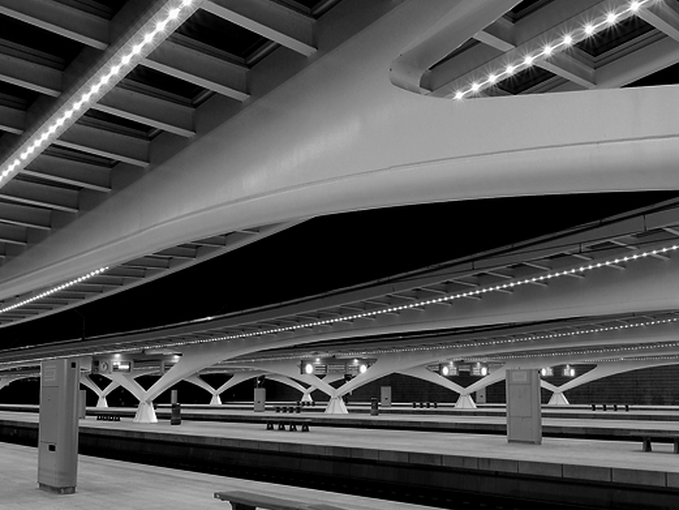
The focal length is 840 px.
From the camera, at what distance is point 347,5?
6.60 meters

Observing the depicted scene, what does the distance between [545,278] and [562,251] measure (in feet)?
15.4

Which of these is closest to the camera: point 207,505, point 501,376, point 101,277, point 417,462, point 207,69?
point 207,69

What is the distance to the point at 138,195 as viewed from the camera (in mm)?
9826

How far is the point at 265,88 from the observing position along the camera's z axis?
7.57m

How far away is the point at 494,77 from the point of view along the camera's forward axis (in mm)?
6790

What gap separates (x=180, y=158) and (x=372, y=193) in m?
3.02

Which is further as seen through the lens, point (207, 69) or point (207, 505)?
point (207, 505)

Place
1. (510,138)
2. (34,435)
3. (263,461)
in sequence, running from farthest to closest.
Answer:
(34,435), (263,461), (510,138)

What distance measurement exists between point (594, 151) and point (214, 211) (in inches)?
158

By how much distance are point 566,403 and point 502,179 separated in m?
58.8

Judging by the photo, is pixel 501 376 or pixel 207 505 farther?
pixel 501 376

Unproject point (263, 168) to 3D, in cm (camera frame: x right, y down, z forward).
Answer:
(-69, -78, 761)

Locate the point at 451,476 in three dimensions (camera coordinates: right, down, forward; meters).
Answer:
(2.82, 5.57, 20.98)

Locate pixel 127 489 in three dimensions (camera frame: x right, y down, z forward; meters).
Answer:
(-3.40, 3.76, 13.47)

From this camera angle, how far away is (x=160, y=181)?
9.30 m

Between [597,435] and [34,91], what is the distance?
2574cm

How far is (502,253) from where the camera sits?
16.9 m

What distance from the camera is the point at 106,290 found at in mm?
18906

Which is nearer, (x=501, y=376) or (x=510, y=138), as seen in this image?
(x=510, y=138)

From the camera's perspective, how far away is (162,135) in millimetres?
9348

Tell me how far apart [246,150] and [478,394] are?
64990 millimetres

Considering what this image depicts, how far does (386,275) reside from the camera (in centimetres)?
1743
